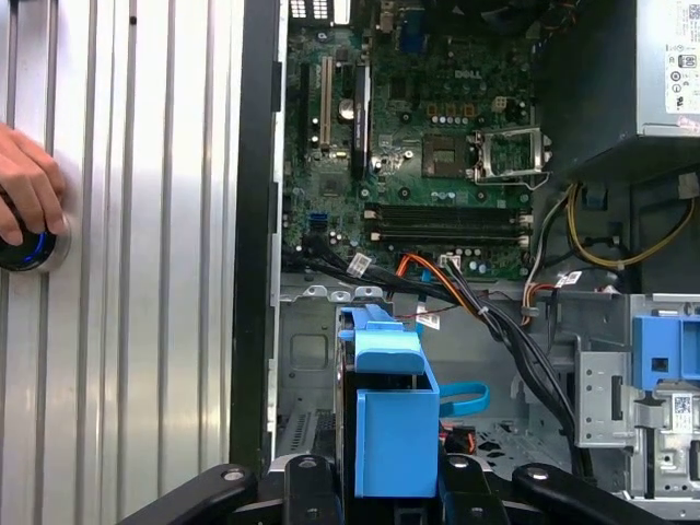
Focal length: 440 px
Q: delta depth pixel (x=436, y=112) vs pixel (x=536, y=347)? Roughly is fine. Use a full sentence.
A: Measured from the camera, pixel (x=436, y=112) sits behind pixel (x=536, y=347) by 0.08 metres.
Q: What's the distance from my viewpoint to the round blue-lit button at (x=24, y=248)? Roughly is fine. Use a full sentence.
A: In camera coordinates, the round blue-lit button at (x=24, y=248) has a depth of 0.39 metres.
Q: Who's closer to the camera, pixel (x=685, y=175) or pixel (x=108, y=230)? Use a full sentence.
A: Comparing how far pixel (x=685, y=175) and pixel (x=108, y=230) are from the camera, the nearer is pixel (x=685, y=175).
